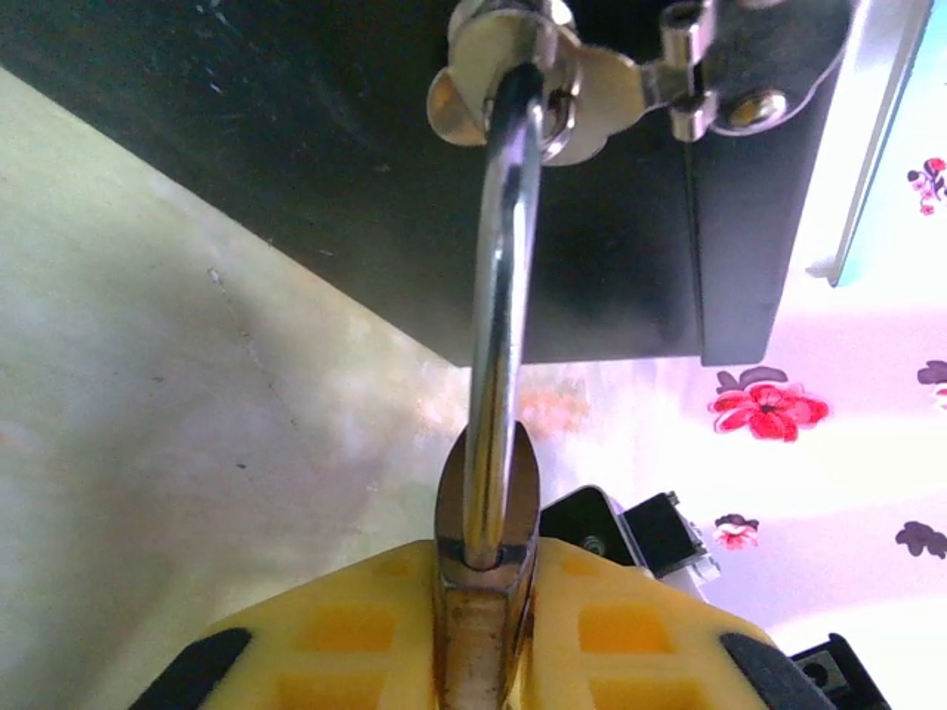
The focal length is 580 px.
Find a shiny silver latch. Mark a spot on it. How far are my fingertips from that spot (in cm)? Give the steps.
Where the fingertips would meet: at (480, 536), depth ≈ 9.5 cm
Shiny silver latch: at (742, 65), depth ≈ 5.5 cm
Ahead = object depth - fingertip depth = 5.5 - 9.5 = -4.0 cm
Right of the fingertips ≈ 2.5 cm
Down from the fingertips ≈ -5.7 cm
Total distance = √(ahead² + right² + down²) = √((-4.0)² + 2.5² + (-5.7)²) = 7.4 cm
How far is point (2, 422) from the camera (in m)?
0.063
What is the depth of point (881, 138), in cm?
30.6
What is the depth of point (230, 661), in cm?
5.8
